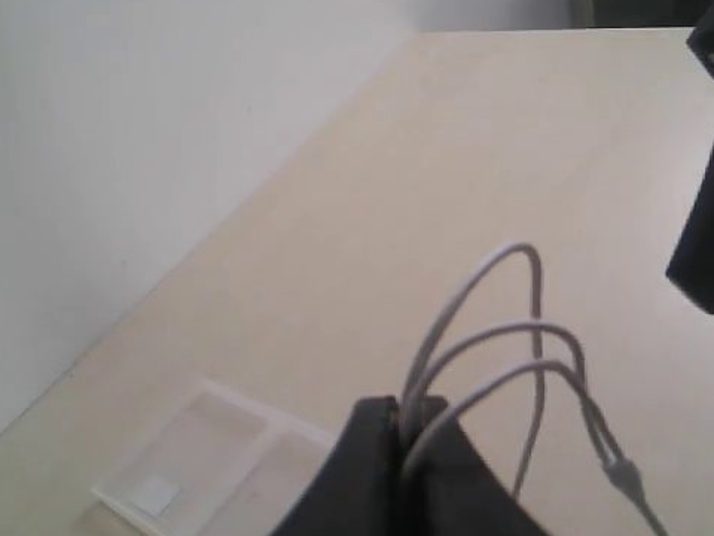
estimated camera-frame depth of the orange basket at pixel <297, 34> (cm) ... not visible
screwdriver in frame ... no
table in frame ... yes
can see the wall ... yes
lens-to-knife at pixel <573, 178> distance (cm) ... no knife in view
